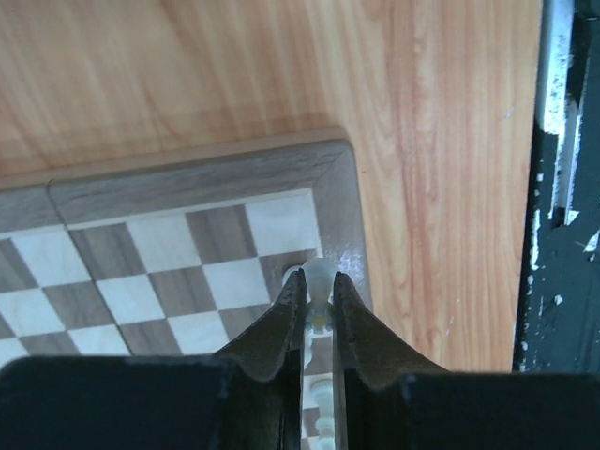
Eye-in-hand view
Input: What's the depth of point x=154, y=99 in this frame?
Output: ~0.199 m.
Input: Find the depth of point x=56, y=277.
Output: ~0.218 m.
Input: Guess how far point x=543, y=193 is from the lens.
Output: ~0.219 m.
